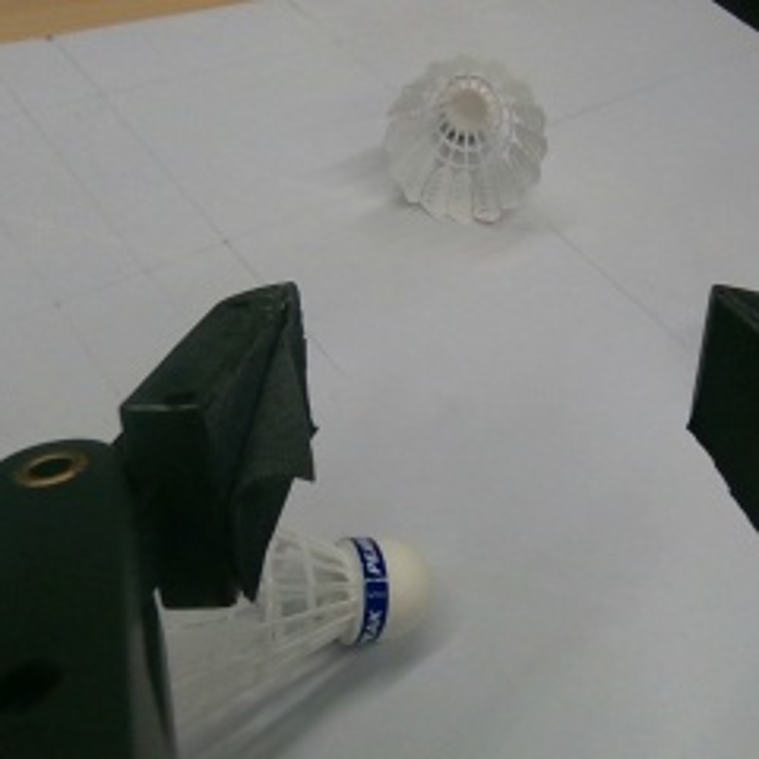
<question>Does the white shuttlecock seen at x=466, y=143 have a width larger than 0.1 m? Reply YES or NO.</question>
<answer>NO.</answer>
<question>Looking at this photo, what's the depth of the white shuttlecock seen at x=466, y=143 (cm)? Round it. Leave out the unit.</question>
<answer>29</answer>
